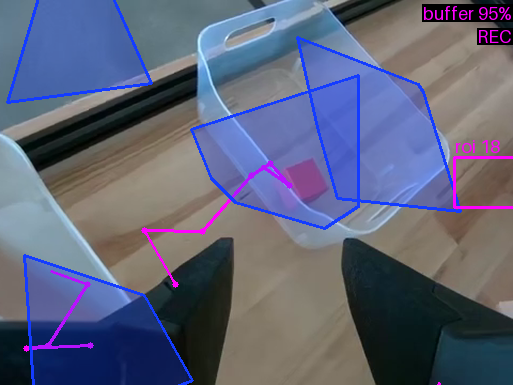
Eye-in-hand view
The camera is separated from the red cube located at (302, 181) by 0.294 meters.
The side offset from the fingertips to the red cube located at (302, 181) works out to 0.024 meters right.
